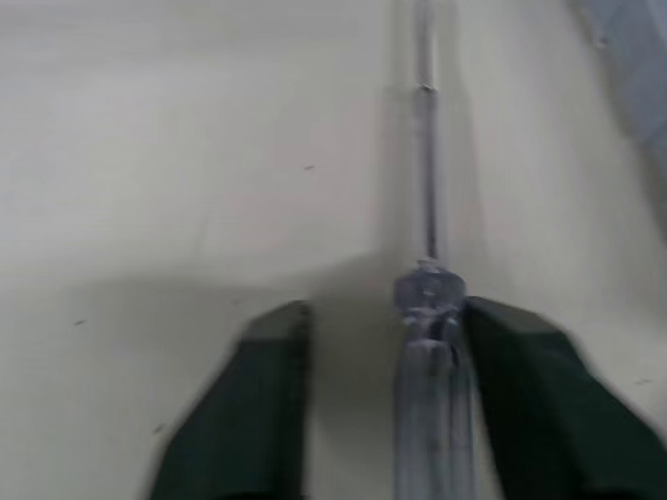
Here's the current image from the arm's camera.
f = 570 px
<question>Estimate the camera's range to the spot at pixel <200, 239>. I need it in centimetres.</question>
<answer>approx. 11.5 cm</answer>
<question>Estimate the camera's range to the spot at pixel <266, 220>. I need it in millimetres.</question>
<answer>approx. 116 mm</answer>
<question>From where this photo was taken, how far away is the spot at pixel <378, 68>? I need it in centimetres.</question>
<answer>approx. 12.7 cm</answer>
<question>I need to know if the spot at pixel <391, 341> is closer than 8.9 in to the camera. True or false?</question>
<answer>true</answer>
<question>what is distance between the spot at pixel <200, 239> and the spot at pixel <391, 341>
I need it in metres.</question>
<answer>approx. 0.043 m</answer>
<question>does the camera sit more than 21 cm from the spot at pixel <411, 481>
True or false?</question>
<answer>false</answer>
